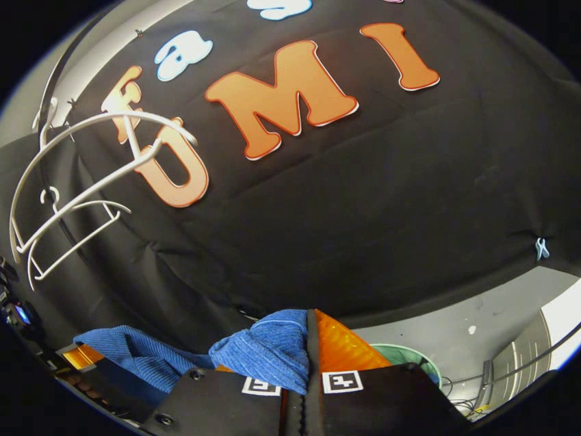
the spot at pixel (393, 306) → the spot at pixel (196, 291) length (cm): 91
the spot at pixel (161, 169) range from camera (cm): 64
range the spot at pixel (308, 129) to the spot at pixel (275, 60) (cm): 27
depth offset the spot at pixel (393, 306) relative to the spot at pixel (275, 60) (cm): 39
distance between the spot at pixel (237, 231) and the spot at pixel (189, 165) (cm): 30
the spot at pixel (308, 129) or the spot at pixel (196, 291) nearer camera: spot at pixel (308, 129)
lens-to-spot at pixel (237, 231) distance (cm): 76
